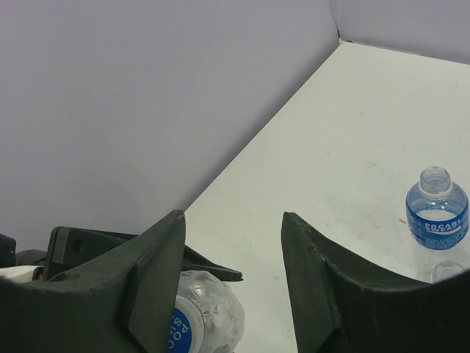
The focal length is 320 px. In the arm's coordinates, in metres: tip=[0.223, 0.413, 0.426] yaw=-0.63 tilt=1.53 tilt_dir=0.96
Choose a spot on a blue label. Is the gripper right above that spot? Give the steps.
Blue label: at (438, 234)
Where the gripper would land: (371, 350)
Error right in the image ≈ 0.117 m
Error up in the image ≈ 0.089 m
Image right, in the arm's axes = (cos(yaw), sin(yaw)) = (cos(-0.63), sin(-0.63)) = (0.808, -0.589)
Image up, in the arm's axes = (-sin(yaw), cos(yaw)) = (0.589, 0.808)
Move = error right × image right + error up × image up = 0.117 × (0.808, -0.589) + 0.089 × (0.589, 0.808) = (0.147, 0.003) m
New position = tip + move = (0.223, 0.413) + (0.147, 0.003) = (0.370, 0.416) m
Length of the move = √(0.147² + 0.003²) = 0.147 m
Lined up (within 0.02 m)? 0.147 ≥ 0.02, so no
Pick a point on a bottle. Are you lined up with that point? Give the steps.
Bottle: at (436, 200)
Where the gripper would land: (371, 350)
Error right in the image ≈ 0.121 m
Error up in the image ≈ 0.107 m
Image right, in the arm's axes = (cos(yaw), sin(yaw)) = (cos(-0.63), sin(-0.63)) = (0.808, -0.589)
Image up, in the arm's axes = (-sin(yaw), cos(yaw)) = (0.589, 0.808)
Move = error right × image right + error up × image up = 0.121 × (0.808, -0.589) + 0.107 × (0.589, 0.808) = (0.161, 0.015) m
New position = tip + move = (0.223, 0.413) + (0.161, 0.015) = (0.384, 0.428) m
Length of the move = √(0.161² + 0.015²) = 0.162 m
Lined up (within 0.02 m)? 0.162 ≥ 0.02, so no
